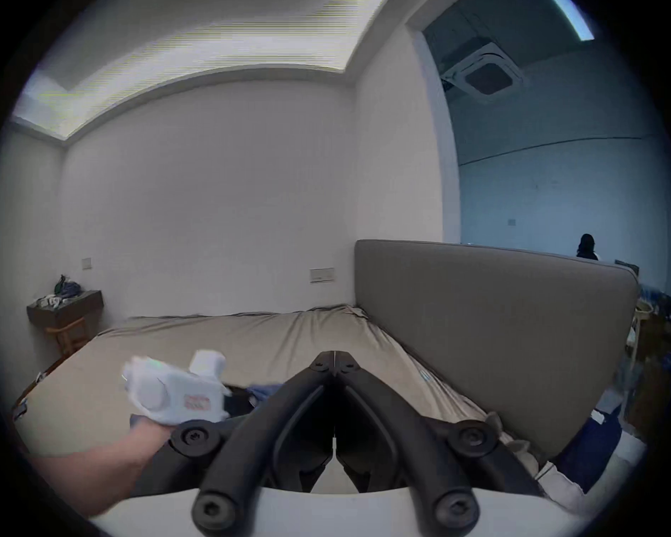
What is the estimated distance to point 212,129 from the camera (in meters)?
1.072

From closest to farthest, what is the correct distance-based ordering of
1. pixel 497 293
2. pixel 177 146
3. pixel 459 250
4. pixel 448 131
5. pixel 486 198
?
pixel 497 293
pixel 459 250
pixel 448 131
pixel 177 146
pixel 486 198

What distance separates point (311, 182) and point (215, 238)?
2.544 feet

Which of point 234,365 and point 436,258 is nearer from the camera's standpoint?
point 436,258

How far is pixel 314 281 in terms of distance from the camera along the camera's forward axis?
146.1 centimetres

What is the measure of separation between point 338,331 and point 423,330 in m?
0.515

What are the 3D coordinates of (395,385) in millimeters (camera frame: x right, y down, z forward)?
(223, 433, 646)

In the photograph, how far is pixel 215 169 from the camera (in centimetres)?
114.3

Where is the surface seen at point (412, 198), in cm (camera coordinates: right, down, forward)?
(35.8, -32.8, 86.2)

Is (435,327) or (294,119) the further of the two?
(294,119)

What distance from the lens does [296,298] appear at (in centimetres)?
144.4

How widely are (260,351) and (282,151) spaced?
1.288 meters

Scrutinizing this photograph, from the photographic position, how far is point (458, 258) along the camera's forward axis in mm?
564

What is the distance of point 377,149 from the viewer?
1100 millimetres

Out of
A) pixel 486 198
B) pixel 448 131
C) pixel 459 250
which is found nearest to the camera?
pixel 459 250

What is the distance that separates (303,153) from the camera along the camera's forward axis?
4.246 feet

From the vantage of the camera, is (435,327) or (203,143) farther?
(203,143)

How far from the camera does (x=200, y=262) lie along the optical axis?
3.973 ft

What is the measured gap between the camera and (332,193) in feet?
4.580

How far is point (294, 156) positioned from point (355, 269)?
0.936 metres

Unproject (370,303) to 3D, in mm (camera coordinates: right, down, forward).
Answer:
(223, 222, 1248)

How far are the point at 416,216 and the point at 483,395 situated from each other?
75.6 centimetres

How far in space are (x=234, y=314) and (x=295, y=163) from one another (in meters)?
1.169
